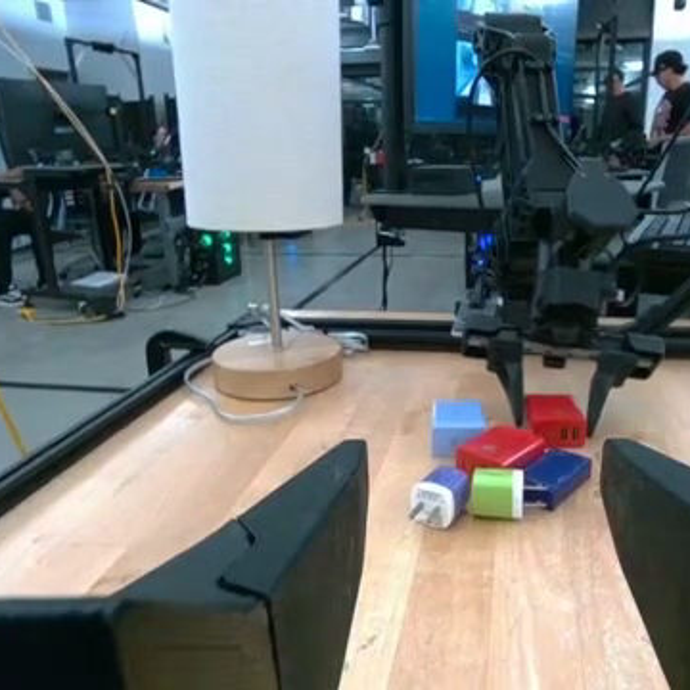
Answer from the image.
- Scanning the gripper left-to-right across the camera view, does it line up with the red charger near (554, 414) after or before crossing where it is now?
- after
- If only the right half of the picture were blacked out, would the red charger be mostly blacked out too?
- yes
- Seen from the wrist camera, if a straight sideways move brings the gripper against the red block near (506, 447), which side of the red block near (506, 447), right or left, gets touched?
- left
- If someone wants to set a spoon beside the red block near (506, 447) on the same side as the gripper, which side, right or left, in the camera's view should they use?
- left
